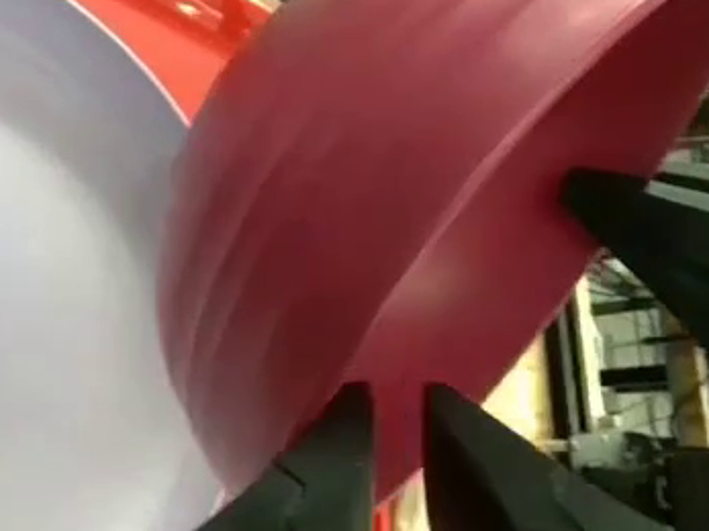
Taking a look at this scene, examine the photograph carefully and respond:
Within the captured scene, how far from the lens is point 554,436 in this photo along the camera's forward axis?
0.711 meters

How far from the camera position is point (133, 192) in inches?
11.67

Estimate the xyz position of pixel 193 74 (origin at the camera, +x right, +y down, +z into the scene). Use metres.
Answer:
(-0.088, -0.103, 0.363)

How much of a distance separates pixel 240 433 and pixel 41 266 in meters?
0.190

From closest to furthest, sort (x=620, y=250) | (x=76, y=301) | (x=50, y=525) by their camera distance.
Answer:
(x=620, y=250), (x=50, y=525), (x=76, y=301)

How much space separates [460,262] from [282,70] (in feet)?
0.436

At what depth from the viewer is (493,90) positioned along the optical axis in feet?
0.295

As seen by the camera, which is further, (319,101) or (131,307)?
(131,307)

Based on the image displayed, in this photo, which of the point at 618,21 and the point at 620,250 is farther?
the point at 620,250

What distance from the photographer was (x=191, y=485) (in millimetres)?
272

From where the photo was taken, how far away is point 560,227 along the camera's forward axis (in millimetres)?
227

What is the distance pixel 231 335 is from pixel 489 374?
137 millimetres

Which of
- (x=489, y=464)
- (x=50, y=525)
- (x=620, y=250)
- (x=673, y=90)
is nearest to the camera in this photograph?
(x=489, y=464)

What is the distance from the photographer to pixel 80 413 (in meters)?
0.260

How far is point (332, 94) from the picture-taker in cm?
10.1

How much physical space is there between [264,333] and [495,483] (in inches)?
1.71

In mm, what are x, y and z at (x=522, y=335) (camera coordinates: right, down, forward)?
(58, 24, 228)

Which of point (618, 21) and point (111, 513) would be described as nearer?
point (618, 21)

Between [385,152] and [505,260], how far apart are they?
0.147 metres

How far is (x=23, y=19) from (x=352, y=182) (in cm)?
22.1

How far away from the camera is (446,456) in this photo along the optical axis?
0.084 m

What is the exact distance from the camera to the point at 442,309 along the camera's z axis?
0.228m

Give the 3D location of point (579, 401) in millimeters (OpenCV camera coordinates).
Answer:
(257, 156, 752)
